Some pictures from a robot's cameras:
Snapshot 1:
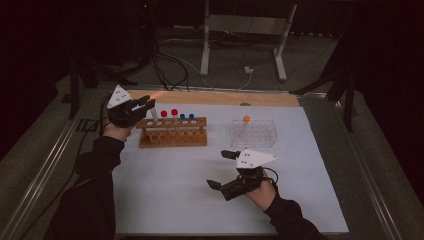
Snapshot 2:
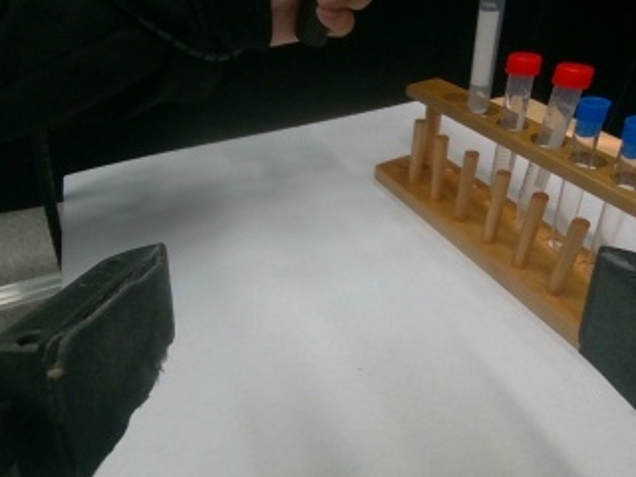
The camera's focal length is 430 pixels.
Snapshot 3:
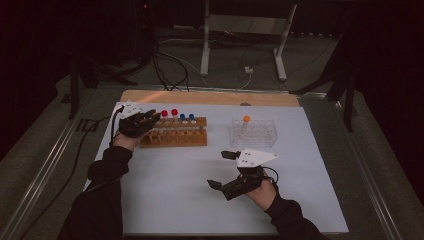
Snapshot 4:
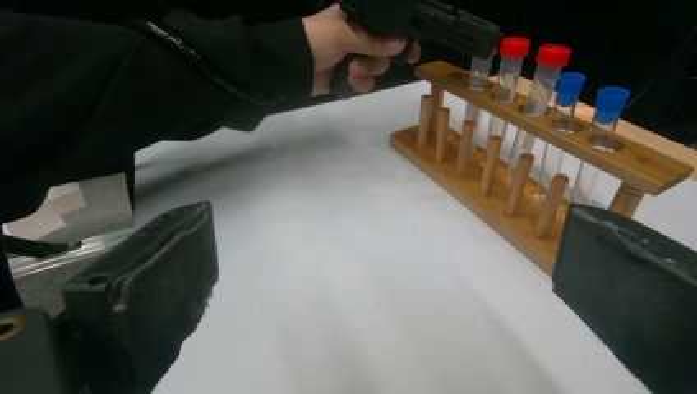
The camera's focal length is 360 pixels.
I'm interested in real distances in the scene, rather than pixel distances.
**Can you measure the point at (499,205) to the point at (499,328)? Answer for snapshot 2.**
Close to 84 mm.

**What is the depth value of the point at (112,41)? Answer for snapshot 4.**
266 mm or so.

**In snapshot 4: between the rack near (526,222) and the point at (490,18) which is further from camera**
the point at (490,18)

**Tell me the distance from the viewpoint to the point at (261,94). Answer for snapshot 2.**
It's roughly 1128 mm from the lens.

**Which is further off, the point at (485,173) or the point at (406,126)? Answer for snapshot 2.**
The point at (406,126) is the more distant one.

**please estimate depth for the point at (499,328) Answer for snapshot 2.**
271 mm.

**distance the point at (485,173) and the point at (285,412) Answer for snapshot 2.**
I'd say 297 mm.

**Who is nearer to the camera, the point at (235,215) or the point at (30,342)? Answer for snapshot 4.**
I'd say the point at (30,342).

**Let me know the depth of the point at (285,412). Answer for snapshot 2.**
236 mm or so.

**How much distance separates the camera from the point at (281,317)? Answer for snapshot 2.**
Depth: 289 mm.

